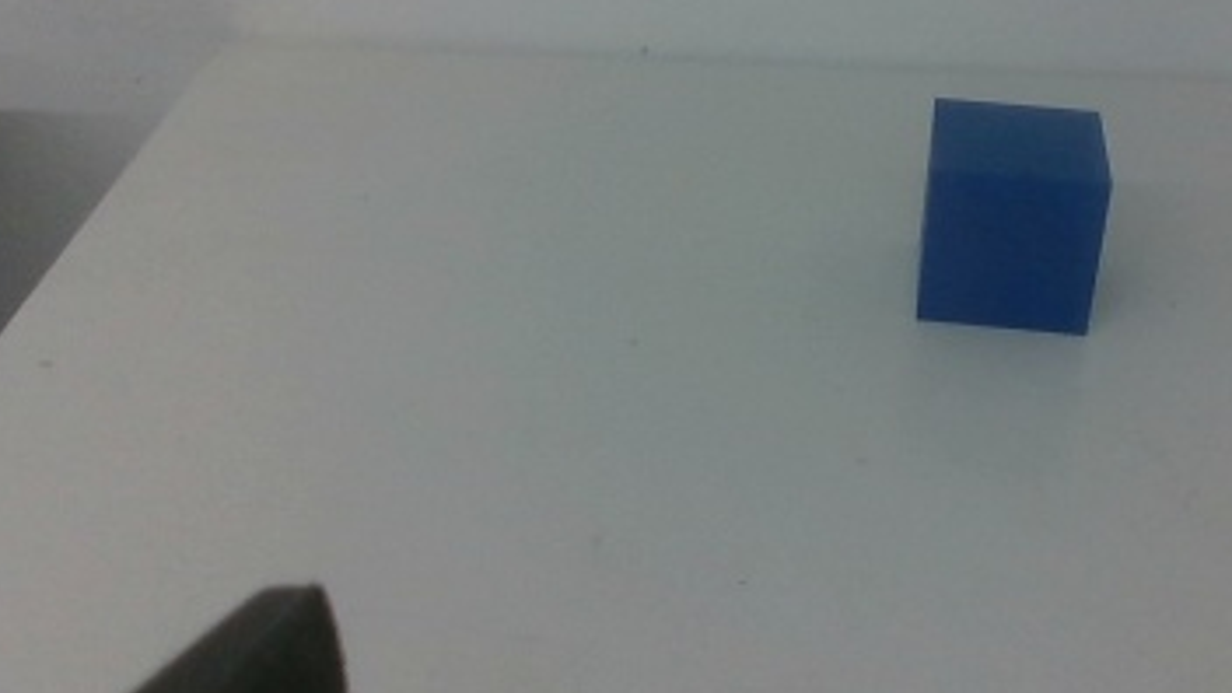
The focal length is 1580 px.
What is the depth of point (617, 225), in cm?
52.0
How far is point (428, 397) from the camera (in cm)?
43.4
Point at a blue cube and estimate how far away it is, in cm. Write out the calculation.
Location: (1020, 166)
Edge pixels: (1006, 327), (1026, 108)
Size in the image = sqrt((1026 - 1006)^2 + (327 - 108)^2) = 220 px
Actual size ≈ 6.6 cm
Distance = focal length * actual size / size in the image = 1580 * 6.6 / 220 = 47.4 cm
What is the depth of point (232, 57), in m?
0.63
